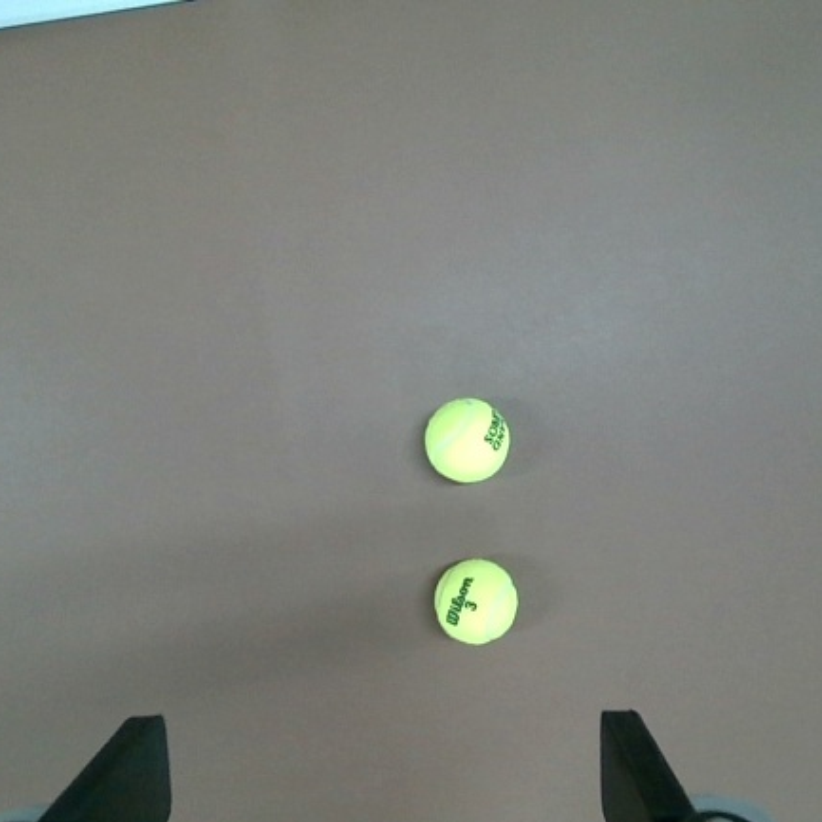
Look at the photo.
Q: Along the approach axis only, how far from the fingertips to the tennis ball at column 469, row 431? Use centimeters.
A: 40.7cm from the fingertips.
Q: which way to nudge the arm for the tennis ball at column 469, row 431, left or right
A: The answer is right.
